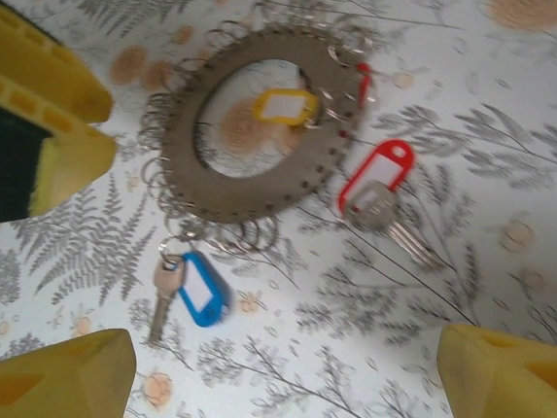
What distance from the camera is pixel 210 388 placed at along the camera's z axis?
0.646 ft

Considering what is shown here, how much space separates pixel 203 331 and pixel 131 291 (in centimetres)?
6.1

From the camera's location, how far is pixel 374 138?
204 millimetres

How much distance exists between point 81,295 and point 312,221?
0.17m

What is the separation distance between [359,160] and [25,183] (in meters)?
0.15

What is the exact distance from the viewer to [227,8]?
0.29m

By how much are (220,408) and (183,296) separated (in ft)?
0.20

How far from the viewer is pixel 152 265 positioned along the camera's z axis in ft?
0.78

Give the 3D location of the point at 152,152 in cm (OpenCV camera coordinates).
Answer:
(-9.0, -4.1, 27.1)

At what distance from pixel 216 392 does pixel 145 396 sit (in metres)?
0.05

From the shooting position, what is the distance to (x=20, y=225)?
30.7cm

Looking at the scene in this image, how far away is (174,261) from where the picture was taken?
0.23m

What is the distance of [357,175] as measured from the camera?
19.8 centimetres

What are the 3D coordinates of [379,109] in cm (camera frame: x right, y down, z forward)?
(5.6, -5.5, 20.8)

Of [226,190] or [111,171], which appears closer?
[226,190]

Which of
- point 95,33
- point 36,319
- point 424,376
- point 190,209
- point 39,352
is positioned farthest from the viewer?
point 95,33

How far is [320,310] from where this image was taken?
0.612ft

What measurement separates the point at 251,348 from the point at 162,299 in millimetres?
65

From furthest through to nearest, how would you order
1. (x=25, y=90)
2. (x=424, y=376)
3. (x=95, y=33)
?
(x=95, y=33), (x=424, y=376), (x=25, y=90)

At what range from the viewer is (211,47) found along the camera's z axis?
281 mm

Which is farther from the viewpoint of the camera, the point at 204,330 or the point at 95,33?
the point at 95,33

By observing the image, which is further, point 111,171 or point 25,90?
point 111,171

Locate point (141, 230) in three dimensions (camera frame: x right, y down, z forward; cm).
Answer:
(-9.0, 1.4, 25.1)
